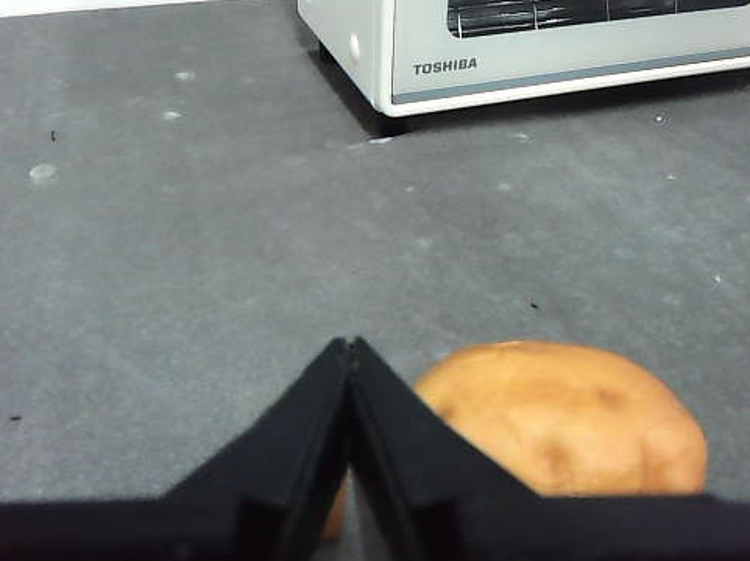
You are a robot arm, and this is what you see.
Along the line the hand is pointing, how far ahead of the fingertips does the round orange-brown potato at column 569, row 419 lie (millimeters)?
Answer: 52 mm
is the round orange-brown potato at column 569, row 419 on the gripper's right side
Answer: yes
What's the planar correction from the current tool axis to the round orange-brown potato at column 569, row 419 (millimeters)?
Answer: 58 mm right, 44 mm down
